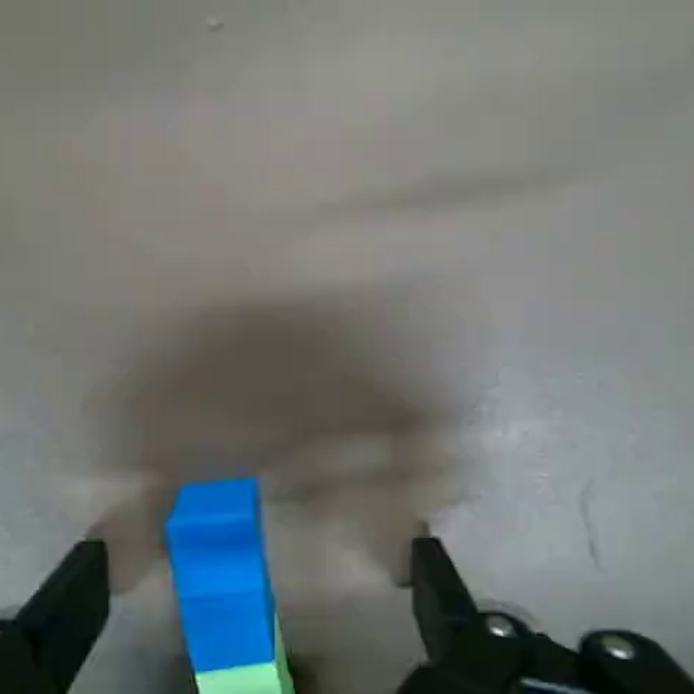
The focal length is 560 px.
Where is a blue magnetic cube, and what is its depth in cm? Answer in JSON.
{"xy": [214, 521], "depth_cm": 12.1}
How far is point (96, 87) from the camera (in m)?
0.12
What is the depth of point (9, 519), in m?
0.14
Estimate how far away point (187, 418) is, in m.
0.14
